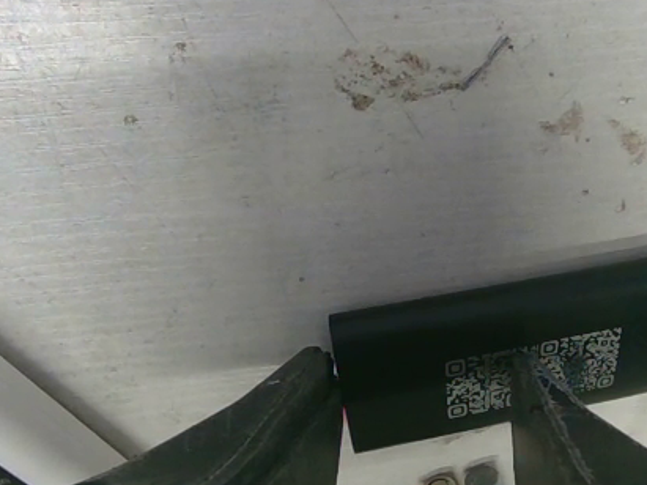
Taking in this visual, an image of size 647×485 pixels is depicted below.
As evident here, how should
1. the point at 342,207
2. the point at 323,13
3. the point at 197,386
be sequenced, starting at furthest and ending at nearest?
the point at 197,386 → the point at 342,207 → the point at 323,13

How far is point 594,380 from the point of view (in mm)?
149

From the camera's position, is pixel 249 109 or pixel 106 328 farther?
pixel 106 328

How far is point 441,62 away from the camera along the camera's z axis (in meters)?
0.120

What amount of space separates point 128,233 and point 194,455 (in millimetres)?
57

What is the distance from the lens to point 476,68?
12.1 centimetres

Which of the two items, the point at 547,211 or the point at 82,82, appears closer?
the point at 82,82

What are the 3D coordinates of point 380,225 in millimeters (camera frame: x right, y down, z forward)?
(12, -3, 138)

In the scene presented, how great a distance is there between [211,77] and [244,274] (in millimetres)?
41

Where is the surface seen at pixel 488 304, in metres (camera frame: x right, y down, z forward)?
(0.035, 0.013, 0.139)

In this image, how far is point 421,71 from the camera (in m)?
0.121

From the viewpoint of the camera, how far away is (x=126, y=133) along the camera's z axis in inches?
4.90

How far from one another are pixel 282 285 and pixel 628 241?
0.077 metres

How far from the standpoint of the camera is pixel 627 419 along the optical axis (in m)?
0.182

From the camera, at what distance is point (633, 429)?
0.606 feet

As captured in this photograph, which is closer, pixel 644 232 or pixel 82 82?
pixel 82 82

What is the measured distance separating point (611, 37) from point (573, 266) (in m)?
0.052

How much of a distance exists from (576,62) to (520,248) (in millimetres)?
41

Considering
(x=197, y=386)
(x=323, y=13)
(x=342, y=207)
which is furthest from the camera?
(x=197, y=386)

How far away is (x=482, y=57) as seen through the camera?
0.120m

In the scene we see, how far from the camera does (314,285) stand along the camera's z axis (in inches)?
5.74

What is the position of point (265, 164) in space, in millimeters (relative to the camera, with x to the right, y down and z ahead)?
(-10, -14, 129)

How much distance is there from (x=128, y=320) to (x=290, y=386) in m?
0.046
